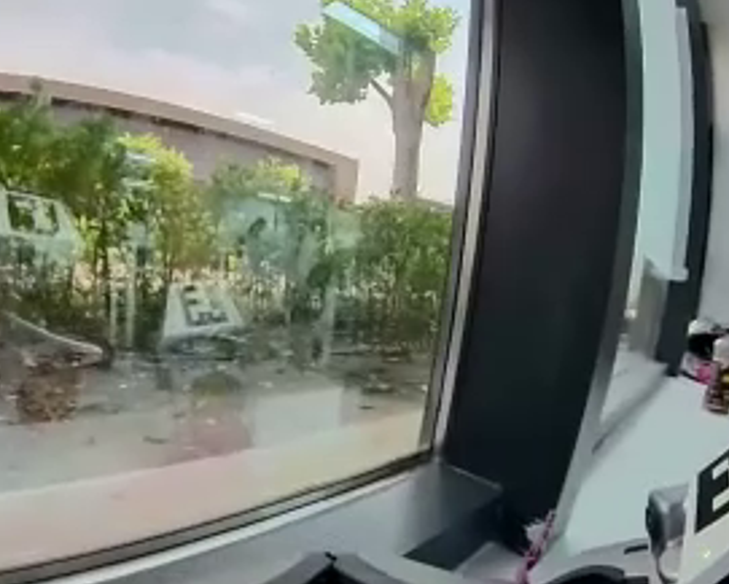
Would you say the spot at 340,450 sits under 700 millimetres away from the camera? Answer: Yes.
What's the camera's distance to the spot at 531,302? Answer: 321 millimetres.
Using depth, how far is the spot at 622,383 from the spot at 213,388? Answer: 1020 millimetres.
